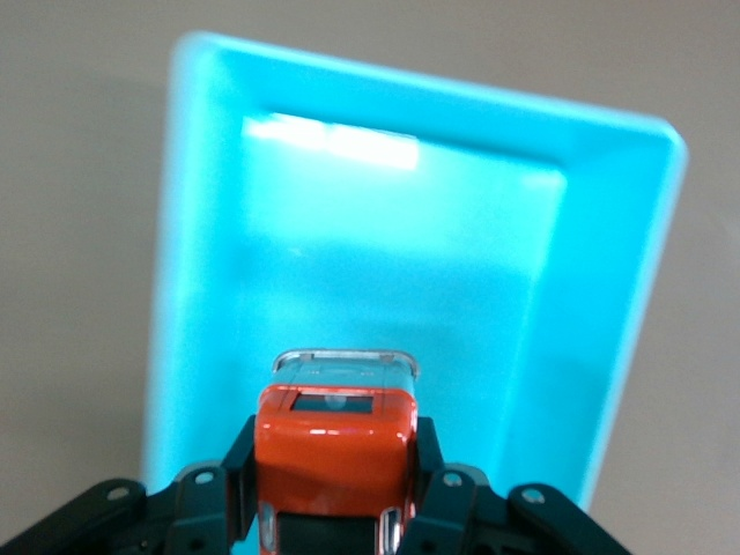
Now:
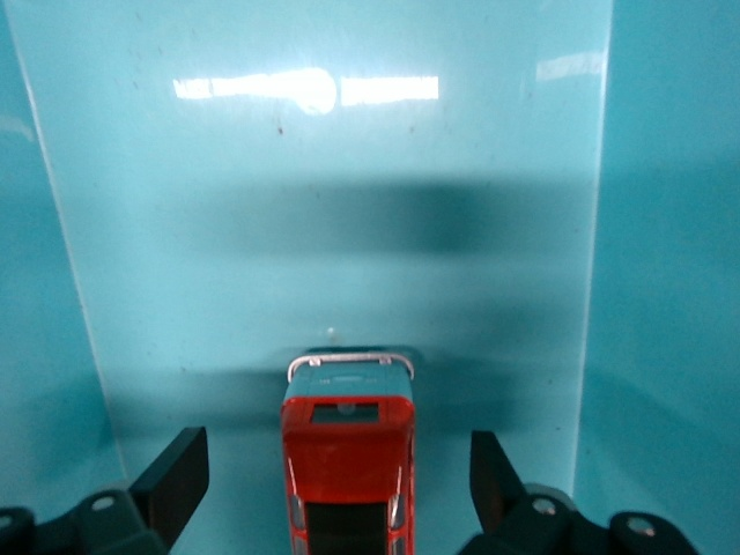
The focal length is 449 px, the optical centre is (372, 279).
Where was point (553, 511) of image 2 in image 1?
on the gripper
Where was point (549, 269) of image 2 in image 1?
[509, 324]
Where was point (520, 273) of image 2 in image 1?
[493, 323]
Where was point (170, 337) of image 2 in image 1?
[285, 320]
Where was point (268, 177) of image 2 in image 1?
[370, 242]
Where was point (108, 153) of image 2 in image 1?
[284, 209]
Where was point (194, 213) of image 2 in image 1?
[323, 252]
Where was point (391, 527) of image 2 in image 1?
moved
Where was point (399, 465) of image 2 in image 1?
moved
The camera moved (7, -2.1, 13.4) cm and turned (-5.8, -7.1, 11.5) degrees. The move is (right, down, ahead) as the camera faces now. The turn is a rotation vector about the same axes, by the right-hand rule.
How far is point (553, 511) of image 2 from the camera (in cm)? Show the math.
Match in image 1: it moves with the camera, so can't triangulate
Estimated depth ≈ 10.2 cm
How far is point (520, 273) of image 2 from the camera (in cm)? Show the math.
Match in image 1: (493, 323)
Lens distortion: small
With the camera's turn undone = (493, 323) rotated by (5.8, 7.1, -11.5) degrees = (557, 247)
Shift in x = 557 − 520 = 37 px
Pixels from centre = 557 − 372 = 185 px
Depth = (focal length × move right − pixels from centre × move ahead) ÷ shift = (449 × 7 − 185 × 13.4) ÷ 37 = (3143 − 2479) ÷ 37 = 664 ÷ 37 = 17.9 cm
